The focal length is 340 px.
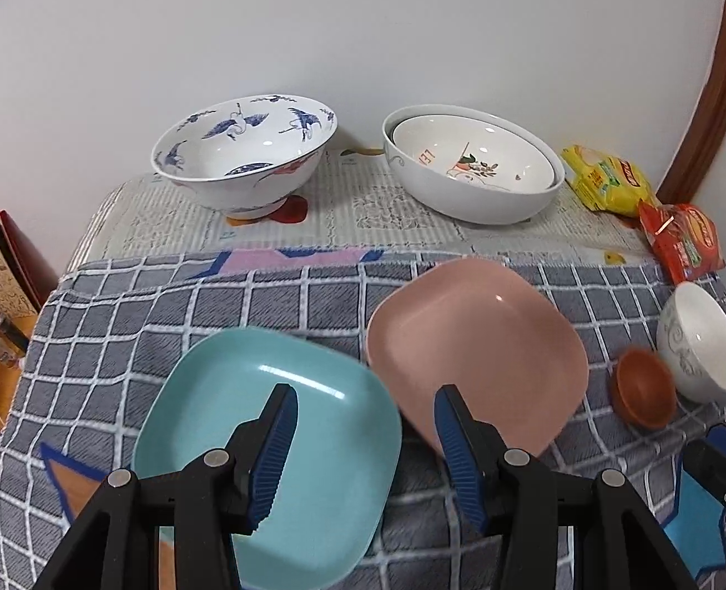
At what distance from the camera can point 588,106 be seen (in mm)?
375

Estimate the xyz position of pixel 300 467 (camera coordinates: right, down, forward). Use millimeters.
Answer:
(-36, 99, 177)

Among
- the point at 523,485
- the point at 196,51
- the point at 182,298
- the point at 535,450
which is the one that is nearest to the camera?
the point at 523,485

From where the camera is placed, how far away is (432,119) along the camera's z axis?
0.368m

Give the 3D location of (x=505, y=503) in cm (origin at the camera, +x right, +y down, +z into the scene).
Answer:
(3.3, 4.8, 6.4)

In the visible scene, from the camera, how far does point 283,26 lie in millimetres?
283

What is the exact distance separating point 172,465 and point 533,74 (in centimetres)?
55.4

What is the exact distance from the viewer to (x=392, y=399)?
0.588 feet

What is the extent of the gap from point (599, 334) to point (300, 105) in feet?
1.234

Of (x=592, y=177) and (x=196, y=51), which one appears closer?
(x=196, y=51)

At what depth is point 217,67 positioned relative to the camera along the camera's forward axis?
0.997ft

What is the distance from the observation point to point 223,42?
28.2cm

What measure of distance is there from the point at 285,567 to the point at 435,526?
0.085m

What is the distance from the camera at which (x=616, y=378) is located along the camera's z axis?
0.197m

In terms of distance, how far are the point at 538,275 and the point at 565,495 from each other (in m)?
0.253

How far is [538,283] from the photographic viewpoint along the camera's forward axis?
27.6 centimetres

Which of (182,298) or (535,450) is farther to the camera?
(182,298)

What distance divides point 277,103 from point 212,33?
123 millimetres

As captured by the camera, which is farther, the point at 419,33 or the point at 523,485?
the point at 419,33

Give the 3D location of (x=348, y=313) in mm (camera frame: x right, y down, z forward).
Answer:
(-11, 14, 246)

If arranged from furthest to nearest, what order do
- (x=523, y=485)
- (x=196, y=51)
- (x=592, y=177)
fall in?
(x=592, y=177) → (x=196, y=51) → (x=523, y=485)

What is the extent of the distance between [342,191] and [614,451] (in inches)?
13.77

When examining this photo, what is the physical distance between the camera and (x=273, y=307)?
23.6 cm
